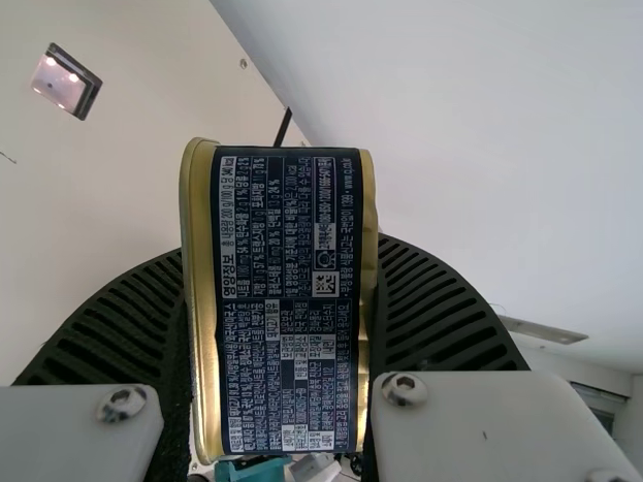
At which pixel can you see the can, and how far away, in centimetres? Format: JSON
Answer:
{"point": [288, 302], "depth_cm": 10}
